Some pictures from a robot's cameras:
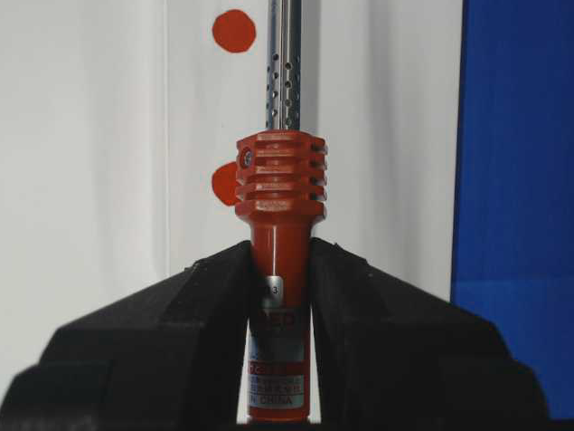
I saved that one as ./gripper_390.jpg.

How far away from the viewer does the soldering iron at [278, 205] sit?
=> Roughly 14.6 cm
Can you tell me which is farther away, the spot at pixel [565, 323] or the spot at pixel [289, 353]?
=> The spot at pixel [565, 323]
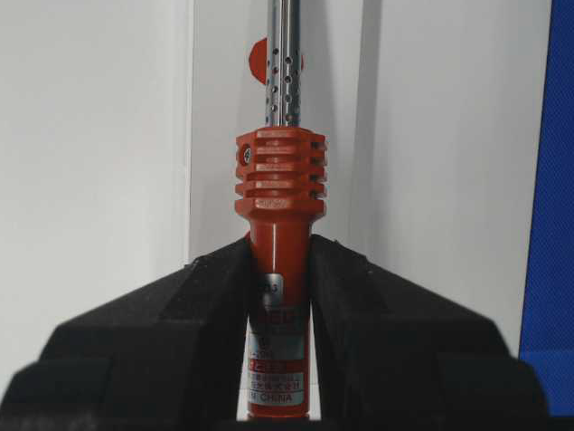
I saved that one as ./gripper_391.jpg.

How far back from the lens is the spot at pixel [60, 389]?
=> Roughly 6.9 cm
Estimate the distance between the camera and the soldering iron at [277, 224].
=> Roughly 15.0 cm
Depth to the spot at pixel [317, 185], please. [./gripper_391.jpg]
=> Roughly 15.3 cm
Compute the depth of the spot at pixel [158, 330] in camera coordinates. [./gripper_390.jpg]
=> Roughly 8.0 cm
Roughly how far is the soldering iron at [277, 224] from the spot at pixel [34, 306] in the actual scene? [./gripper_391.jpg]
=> Roughly 10.1 cm
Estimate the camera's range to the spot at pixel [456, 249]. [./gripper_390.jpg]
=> Roughly 29.5 cm
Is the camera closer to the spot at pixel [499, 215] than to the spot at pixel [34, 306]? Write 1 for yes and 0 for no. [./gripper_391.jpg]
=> 0
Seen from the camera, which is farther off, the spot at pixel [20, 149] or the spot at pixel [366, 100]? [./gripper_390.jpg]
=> The spot at pixel [366, 100]
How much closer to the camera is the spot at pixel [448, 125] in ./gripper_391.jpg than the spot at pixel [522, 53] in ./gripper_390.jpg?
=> 6.2 cm
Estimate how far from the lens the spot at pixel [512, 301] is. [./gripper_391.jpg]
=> Roughly 24.4 cm
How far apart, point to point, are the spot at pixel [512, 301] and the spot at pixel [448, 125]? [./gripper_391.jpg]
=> Roughly 8.0 cm
